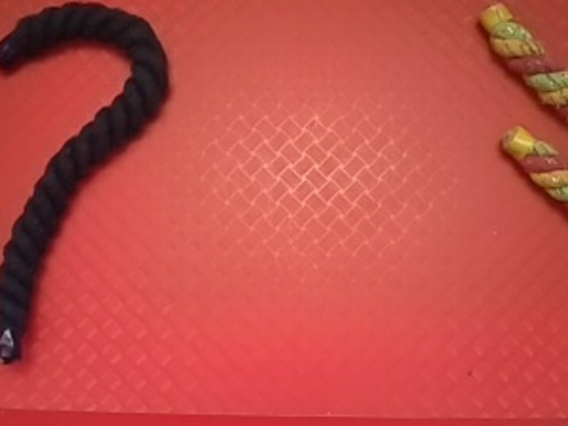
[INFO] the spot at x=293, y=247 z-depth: 28.9 centimetres
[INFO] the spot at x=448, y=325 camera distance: 28.3 centimetres
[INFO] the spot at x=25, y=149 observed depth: 29.8 centimetres
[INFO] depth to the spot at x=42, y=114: 30.1 centimetres
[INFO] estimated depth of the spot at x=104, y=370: 28.0 centimetres
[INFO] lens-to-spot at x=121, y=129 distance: 28.9 centimetres
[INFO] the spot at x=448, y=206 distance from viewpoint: 29.2 centimetres
